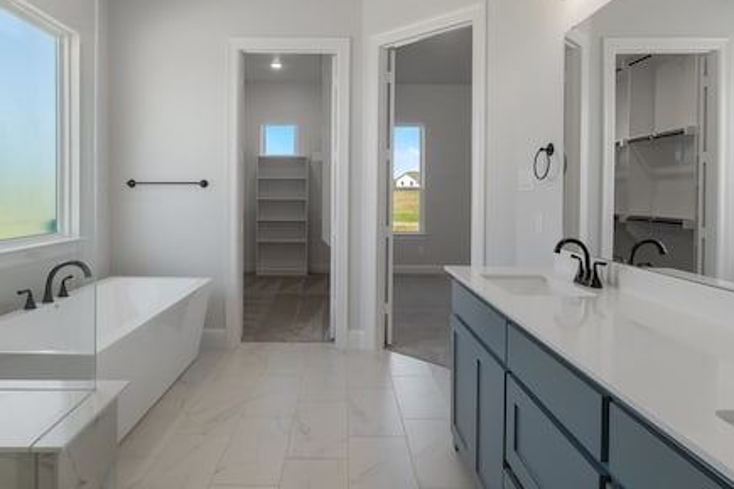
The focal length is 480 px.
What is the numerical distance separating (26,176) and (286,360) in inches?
81.4

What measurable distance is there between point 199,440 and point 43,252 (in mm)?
1270

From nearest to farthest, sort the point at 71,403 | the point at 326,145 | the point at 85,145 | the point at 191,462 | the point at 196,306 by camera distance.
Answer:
the point at 71,403 < the point at 191,462 < the point at 85,145 < the point at 196,306 < the point at 326,145

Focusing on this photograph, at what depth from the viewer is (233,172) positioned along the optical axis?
3.61 m

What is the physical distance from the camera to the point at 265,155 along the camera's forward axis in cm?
696

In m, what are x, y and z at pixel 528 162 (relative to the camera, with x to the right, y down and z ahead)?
(0.88, -0.46, 2.65)

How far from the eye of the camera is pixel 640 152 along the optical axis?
5.63 feet

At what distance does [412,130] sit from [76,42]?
4.85 metres

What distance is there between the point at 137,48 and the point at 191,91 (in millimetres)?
538

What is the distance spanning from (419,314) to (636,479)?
13.0 ft

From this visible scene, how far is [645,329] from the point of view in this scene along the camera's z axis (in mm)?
1389

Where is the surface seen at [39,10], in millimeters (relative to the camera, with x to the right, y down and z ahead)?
(-1683, -1200, 2251)

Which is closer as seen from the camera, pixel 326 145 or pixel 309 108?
pixel 326 145

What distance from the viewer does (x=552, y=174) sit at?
2388mm

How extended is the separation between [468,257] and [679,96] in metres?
5.51

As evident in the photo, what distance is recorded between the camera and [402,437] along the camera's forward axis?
2543 mm

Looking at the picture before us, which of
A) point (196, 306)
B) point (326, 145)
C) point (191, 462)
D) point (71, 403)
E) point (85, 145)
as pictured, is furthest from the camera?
point (326, 145)

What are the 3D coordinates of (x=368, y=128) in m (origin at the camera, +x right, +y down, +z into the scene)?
(0.00, -0.89, 3.60)

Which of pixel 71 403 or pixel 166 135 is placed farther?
pixel 166 135

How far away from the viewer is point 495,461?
5.66 feet

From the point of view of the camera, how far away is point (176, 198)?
3.65 m

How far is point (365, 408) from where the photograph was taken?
284 cm

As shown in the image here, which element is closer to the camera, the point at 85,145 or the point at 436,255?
the point at 85,145
